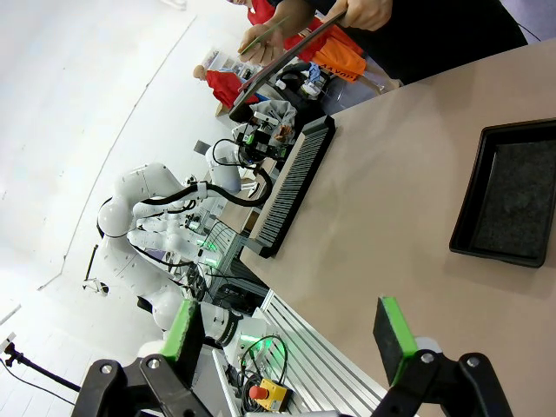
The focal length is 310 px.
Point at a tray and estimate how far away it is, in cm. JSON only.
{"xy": [508, 195], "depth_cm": 31.7}
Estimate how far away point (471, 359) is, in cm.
8.4
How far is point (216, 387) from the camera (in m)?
1.045
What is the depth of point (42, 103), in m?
3.988
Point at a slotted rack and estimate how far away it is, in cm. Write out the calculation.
Position in the image: (291, 186)
Opposite edges: (258, 254), (325, 116)
Span in the image = √((325 − 258)² + (254 − 116)²) = 153 px
Physical span ≈ 48.1 cm
Distance from the camera = focal length × physical span ÷ span in the image = 310 × 48.1 ÷ 153 = 97.5 cm
